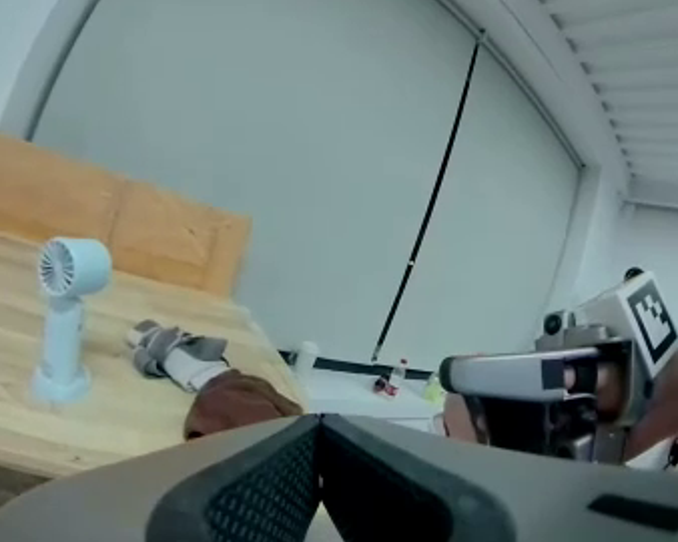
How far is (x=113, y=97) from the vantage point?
80.5cm

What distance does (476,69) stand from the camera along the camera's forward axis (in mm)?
1544

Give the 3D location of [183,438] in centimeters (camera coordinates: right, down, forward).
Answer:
(-17.1, 18.9, 28.8)

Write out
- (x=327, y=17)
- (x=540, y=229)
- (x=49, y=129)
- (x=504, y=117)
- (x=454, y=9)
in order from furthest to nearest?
(x=540, y=229), (x=504, y=117), (x=454, y=9), (x=327, y=17), (x=49, y=129)

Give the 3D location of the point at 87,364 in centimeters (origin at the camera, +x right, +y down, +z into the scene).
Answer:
(-33.5, 12.8, 32.1)

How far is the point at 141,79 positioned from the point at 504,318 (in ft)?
7.975

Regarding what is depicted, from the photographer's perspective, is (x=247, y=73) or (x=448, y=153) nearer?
(x=247, y=73)

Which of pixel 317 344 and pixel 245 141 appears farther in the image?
pixel 317 344

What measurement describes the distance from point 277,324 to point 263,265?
25.8 cm

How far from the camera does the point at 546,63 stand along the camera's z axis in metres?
1.579

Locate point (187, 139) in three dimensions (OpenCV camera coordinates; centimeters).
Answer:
(-53.9, -47.6, 95.7)

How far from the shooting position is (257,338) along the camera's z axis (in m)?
0.698

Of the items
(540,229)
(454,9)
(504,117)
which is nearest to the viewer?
(454,9)

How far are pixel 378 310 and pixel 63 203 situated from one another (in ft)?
4.359

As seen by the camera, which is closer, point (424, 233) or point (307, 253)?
point (307, 253)

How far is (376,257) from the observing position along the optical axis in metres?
1.416

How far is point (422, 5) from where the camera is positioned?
1301mm

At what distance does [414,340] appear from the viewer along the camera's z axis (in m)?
1.631

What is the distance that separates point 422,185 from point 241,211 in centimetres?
89.6

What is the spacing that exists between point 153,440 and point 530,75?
2596 mm

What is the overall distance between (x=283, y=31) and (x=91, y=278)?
1263mm

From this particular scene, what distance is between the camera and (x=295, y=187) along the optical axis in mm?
1177

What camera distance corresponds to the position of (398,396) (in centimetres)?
152.7
